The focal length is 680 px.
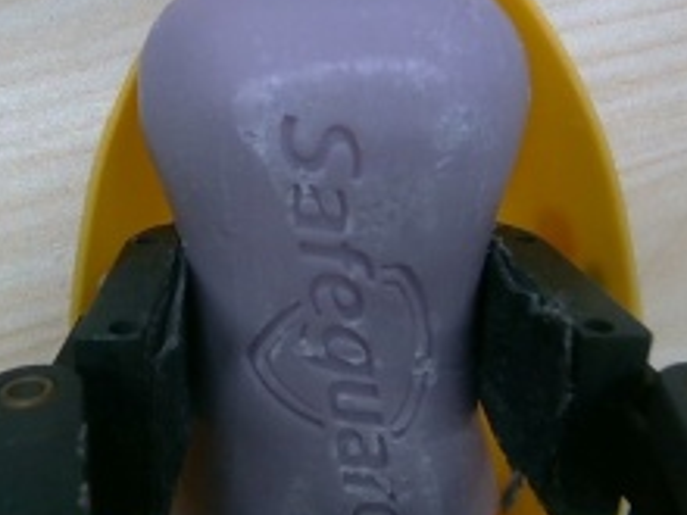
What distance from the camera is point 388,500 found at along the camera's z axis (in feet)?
0.251

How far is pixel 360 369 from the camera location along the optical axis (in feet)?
0.236

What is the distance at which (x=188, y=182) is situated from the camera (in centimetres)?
6.9

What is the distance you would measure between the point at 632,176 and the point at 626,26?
0.109 feet

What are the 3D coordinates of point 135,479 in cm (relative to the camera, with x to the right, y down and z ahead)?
(-2.2, 2.3, 7.0)

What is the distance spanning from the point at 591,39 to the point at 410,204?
107 mm

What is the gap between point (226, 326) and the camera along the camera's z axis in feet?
0.239

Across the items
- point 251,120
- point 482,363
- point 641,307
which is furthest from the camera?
point 641,307

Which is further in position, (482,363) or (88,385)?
(482,363)

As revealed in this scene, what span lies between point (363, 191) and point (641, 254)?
0.111 m

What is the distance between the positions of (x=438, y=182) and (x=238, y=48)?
24mm

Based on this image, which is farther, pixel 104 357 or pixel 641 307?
pixel 641 307

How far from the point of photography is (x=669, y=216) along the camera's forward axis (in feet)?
0.517

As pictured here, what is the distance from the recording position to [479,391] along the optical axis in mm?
88

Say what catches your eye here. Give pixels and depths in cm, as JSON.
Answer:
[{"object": "yellow oval dish", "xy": [563, 163], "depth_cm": 15.3}]

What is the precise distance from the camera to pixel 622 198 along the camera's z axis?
0.154 metres

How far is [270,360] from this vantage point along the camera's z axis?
7.1cm

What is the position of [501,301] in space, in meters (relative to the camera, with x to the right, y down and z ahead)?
(0.018, 0.005, 0.083)
